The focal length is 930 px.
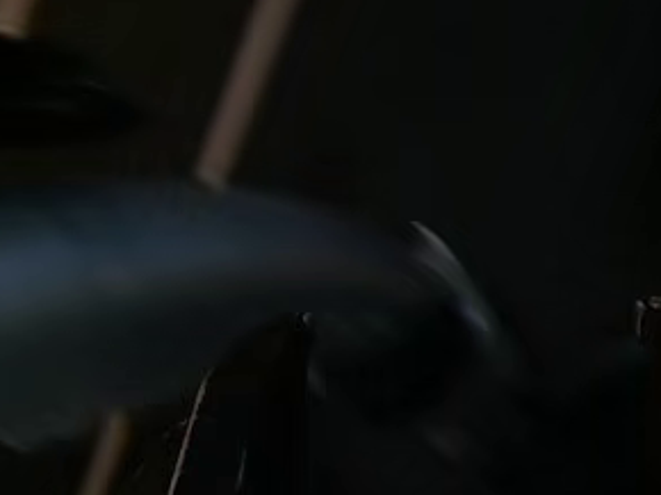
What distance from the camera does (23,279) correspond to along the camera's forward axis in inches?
12.10

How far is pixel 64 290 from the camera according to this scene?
1.021ft

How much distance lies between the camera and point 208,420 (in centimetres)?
8.4

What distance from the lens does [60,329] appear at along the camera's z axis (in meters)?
0.312

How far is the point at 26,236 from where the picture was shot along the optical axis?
12.32 inches

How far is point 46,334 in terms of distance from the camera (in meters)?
0.310

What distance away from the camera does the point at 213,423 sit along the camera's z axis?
0.084 m
